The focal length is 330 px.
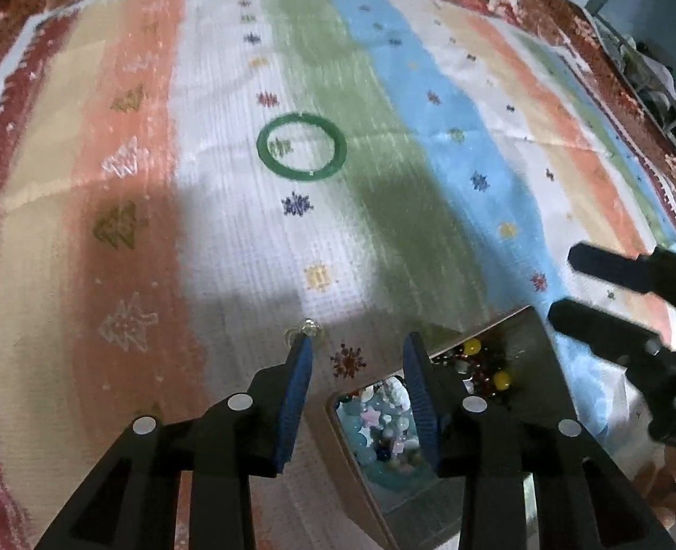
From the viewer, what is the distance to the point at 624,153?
50.7cm

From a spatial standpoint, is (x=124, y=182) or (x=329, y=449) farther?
(x=124, y=182)

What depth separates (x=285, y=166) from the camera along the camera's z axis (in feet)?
0.80

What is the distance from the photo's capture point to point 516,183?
0.31 meters

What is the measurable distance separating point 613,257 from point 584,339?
2.46 inches

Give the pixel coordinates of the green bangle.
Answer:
(301, 147)

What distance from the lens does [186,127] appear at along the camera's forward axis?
23.1 centimetres

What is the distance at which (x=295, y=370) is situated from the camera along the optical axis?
0.10 m

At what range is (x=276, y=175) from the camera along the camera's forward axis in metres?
0.24

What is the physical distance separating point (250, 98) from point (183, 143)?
79 mm

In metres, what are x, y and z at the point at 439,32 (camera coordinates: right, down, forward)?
(0.165, -0.407, 0.415)

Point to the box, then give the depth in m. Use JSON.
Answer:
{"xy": [536, 353], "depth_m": 0.179}

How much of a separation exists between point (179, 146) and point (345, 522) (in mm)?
293

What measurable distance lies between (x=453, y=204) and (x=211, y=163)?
210 millimetres

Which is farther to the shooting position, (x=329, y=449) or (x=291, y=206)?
(x=291, y=206)

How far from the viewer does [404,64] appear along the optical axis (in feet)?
1.12

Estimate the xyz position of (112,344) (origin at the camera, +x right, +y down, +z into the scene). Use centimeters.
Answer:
(-13.9, 4.3, 16.2)

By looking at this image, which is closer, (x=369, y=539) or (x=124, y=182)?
(x=369, y=539)

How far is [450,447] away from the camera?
0.221 ft
